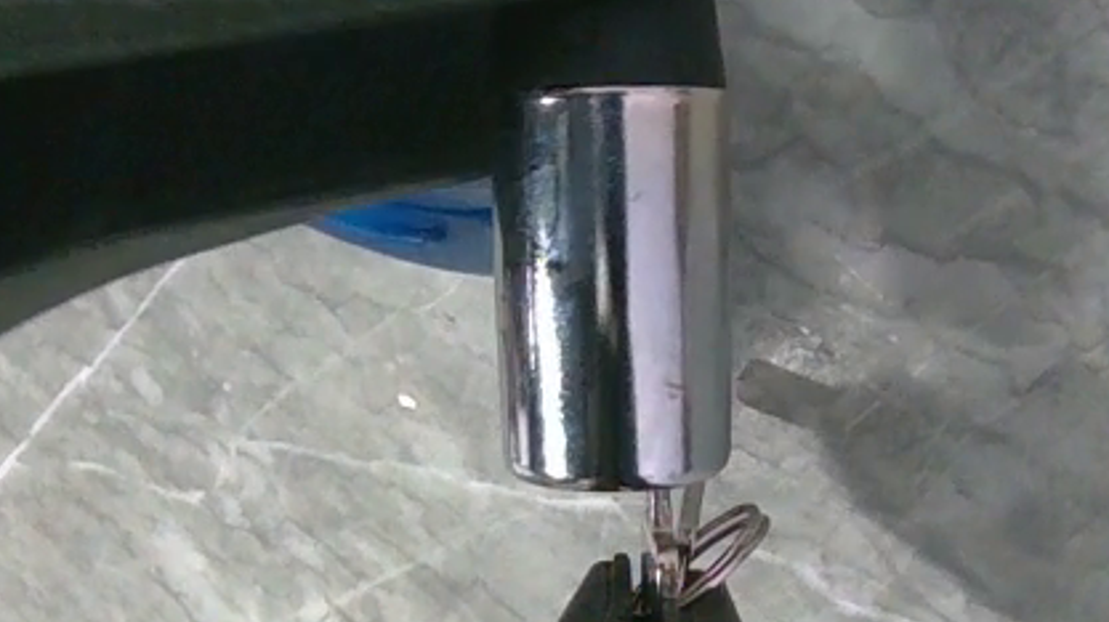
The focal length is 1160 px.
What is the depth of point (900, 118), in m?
0.156
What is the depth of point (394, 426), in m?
0.216
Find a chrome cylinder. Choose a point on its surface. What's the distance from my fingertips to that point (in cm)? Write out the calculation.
Where the fingertips would meet: at (662, 594), depth ≈ 14.9 cm
Chrome cylinder: at (613, 187), depth ≈ 11.1 cm
Ahead = object depth - fingertip depth = 11.1 - 14.9 = -3.8 cm
Right of the fingertips ≈ -0.3 cm
Down from the fingertips ≈ -4.4 cm
Straight-line distance = √(ahead² + right² + down²) = √((-3.8)² + (-0.3)² + (-4.4)²) = 5.8 cm
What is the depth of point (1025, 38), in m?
0.146
